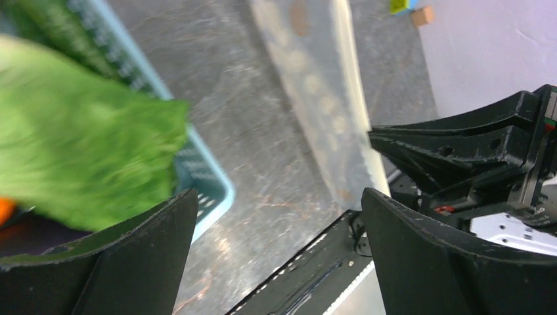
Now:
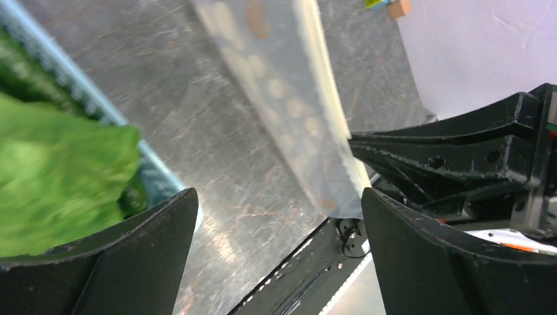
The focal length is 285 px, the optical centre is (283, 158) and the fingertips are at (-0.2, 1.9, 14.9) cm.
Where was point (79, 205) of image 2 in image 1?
[135, 169]
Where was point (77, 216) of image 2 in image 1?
[132, 180]
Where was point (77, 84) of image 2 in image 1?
[130, 60]
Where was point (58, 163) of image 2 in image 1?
[124, 125]
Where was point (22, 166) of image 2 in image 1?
[93, 124]
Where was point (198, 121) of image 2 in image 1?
[228, 108]
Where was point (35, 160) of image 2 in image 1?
[106, 119]
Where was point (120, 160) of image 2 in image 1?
[173, 131]
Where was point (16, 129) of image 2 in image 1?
[87, 91]
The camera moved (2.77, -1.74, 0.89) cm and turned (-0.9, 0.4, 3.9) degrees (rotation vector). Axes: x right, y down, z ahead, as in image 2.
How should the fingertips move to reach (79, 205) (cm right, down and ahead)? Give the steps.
Same point in image 1: (135, 169)
Lens distortion: small
Corrected for the turn = (135, 169) rotated by (0.9, -0.4, -3.9) degrees = (134, 175)
Shift in x = 134 - 79 = 55 px
Pixels from centre = 134 - 283 = -149 px
Depth = (focal length * move right - pixels from centre * move ahead) / shift = (285 * 2.77 - (-149) * 0.89) / 55 = (789.45 - (-132.61)) / 55 = 922.06 / 55 = 16.8 cm
Right of the camera: about -12.2 cm
Down from the camera: about 2.8 cm
From the fingertips = (right, down, depth) - fingertips = (-12.2, 2.8, 16.8) - (-0.2, 1.9, 14.9) = (-12.0, 0.9, 1.9) cm
Would the fingertips close on that exact spot? no
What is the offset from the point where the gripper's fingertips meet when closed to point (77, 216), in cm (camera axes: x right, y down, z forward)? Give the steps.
Same point in image 1: (132, 180)
Lens distortion: small
Corrected for the turn = (132, 180) rotated by (0.9, -0.4, -3.9) degrees = (131, 186)
Shift in x = 131 - 77 = 54 px
Pixels from centre = 131 - 283 = -152 px
Depth = (focal length * move right - pixels from centre * move ahead) / shift = (285 * 2.77 - (-152) * 0.89) / 54 = (789.45 - (-135.28)) / 54 = 924.73 / 54 = 17.1 cm
Right of the camera: about -12.5 cm
Down from the camera: about 3.6 cm
From the fingertips = (right, down, depth) - fingertips = (-12.5, 3.6, 17.1) - (-0.2, 1.9, 14.9) = (-12.3, 1.7, 2.2) cm
Would the fingertips close on that exact spot? no
